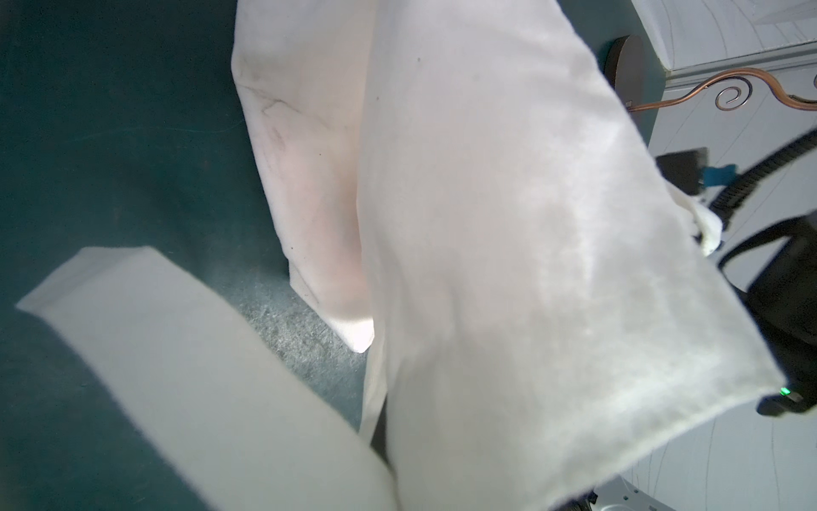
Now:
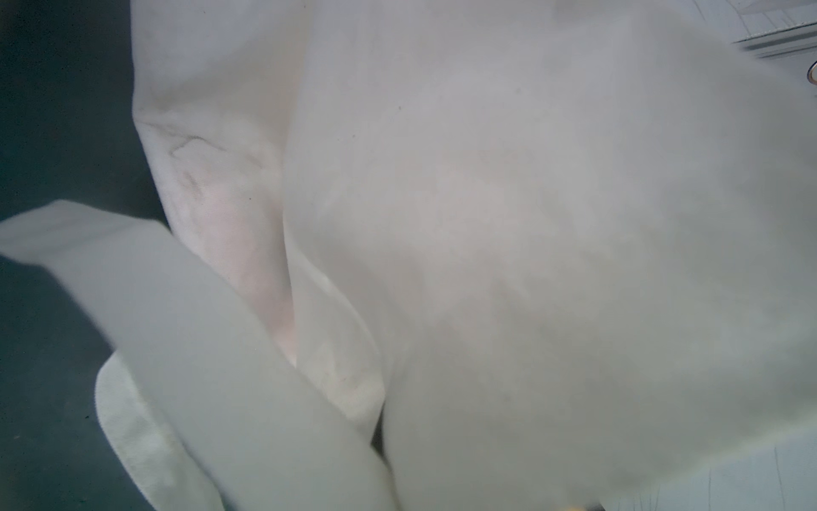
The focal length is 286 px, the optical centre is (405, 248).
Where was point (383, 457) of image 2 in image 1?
on the gripper
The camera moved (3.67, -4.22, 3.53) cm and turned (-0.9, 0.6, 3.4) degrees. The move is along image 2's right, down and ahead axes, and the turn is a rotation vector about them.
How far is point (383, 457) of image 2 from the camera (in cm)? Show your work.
Match in image 1: it moves with the camera, so can't triangulate
Depth by eye ~ 6.7 cm
